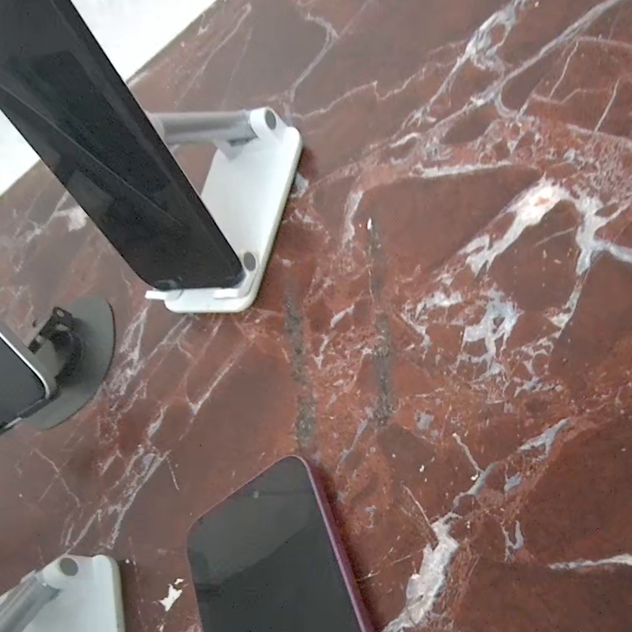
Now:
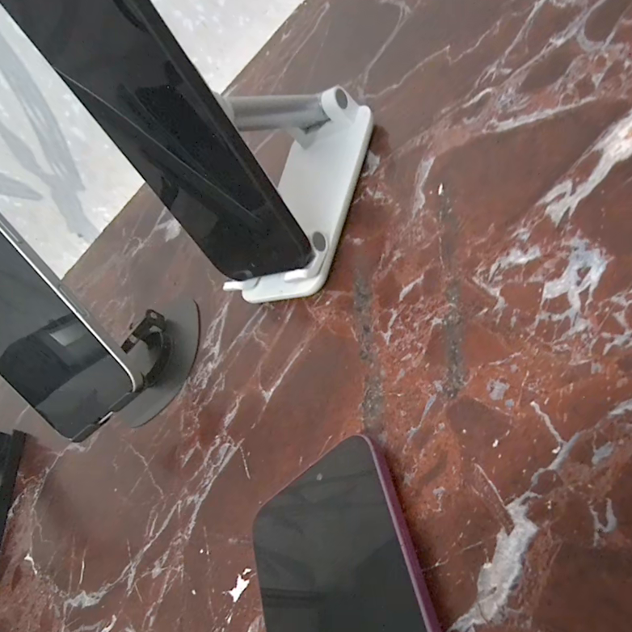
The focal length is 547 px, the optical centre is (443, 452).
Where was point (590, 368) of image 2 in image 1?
[503, 407]
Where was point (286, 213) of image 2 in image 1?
[216, 231]
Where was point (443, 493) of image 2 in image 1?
[374, 511]
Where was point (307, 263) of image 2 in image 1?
[237, 282]
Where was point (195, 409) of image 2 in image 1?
[114, 416]
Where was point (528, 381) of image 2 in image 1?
[451, 415]
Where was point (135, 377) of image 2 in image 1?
[48, 383]
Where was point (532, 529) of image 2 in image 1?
[454, 545]
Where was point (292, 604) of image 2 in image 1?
[232, 613]
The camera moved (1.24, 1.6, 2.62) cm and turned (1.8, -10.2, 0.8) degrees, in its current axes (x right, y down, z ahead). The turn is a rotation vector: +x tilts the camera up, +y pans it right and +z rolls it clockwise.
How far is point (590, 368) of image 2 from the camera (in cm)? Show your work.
Match in image 1: (503, 407)
Lens distortion: small
With the camera's turn undone = (503, 407) rotated by (-1.8, 10.2, -0.8) degrees = (604, 421)
Disparity in y = 421 - 368 = 53 px
Pixels from centre = 421 - 452 = -31 px
Depth = (focal length * move down - pixels from centre * move ahead) / disparity = (547 * 1.6 - (-31) * 2.62) / 53 = (875.2 - (-81.22)) / 53 = 956.42 / 53 = 18.0 cm
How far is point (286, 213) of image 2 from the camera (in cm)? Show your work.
Match in image 1: (216, 231)
Lens distortion: small, but non-square pixels can throw off triangulation
Depth by eye ~ 25.2 cm
